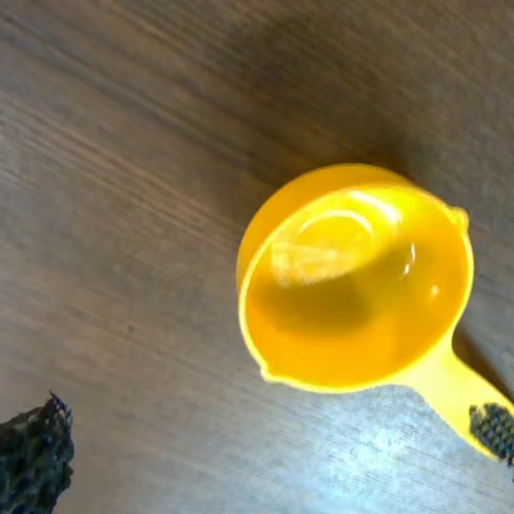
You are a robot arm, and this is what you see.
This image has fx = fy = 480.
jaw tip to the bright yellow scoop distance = 7.2 centimetres
